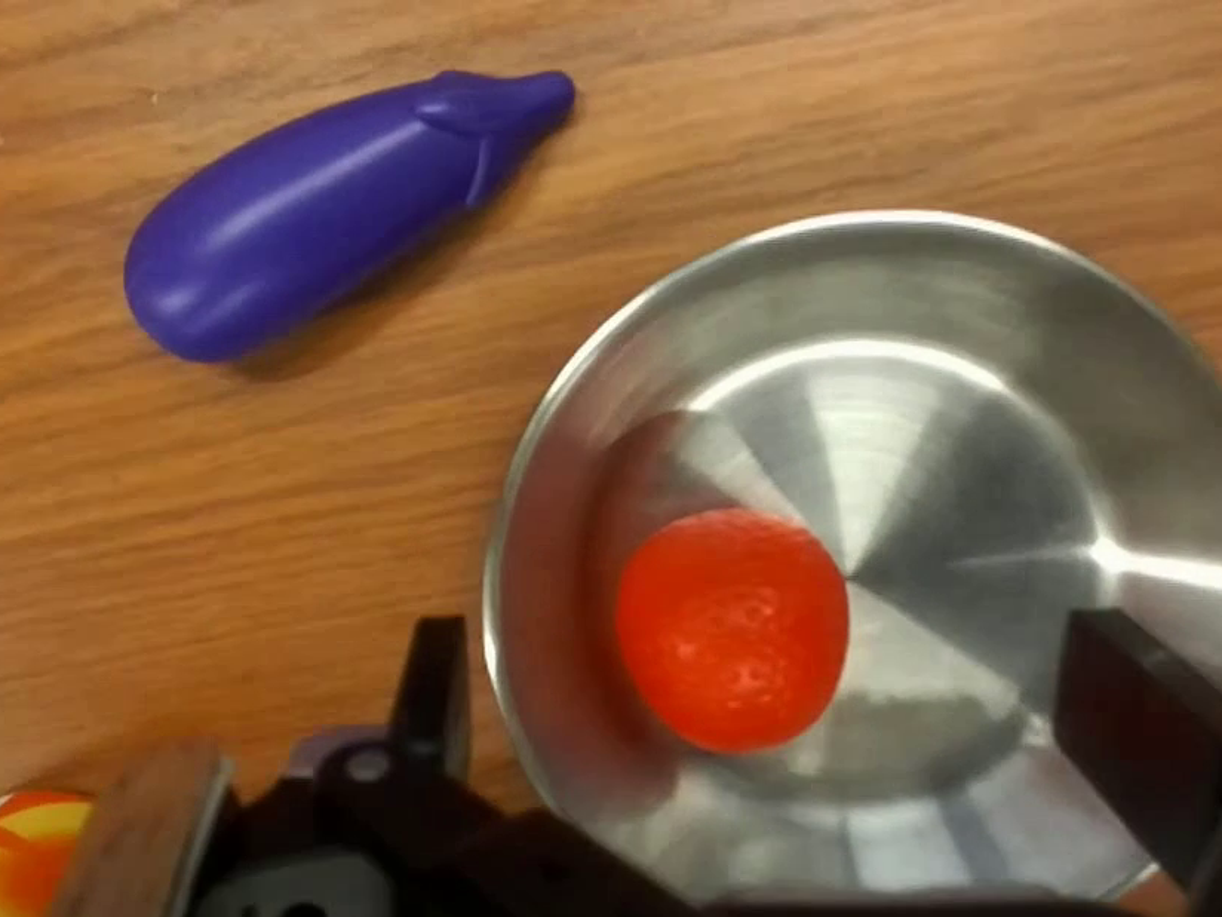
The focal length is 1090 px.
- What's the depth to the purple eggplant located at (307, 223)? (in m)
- Looks like 0.194 metres.
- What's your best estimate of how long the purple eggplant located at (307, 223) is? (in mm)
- It's about 90 millimetres long.
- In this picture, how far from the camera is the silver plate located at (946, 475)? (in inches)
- The depth is 8.6 inches.
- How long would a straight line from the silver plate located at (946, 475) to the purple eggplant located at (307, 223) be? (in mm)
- Roughly 131 millimetres in a straight line.
